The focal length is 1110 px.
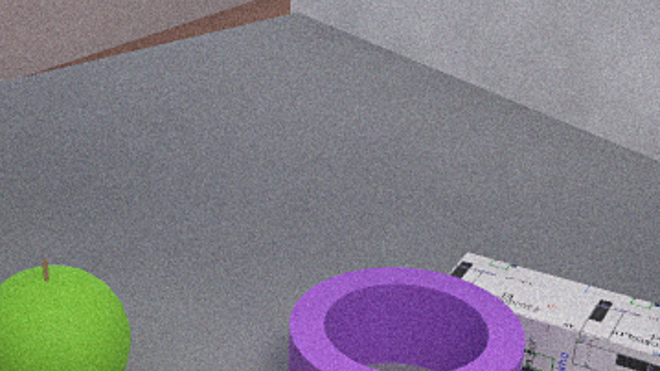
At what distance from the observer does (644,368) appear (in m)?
0.543

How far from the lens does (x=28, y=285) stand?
1.650ft

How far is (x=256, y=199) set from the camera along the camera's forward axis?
2.418ft

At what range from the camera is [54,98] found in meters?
0.881

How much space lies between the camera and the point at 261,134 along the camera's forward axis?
2.722 ft
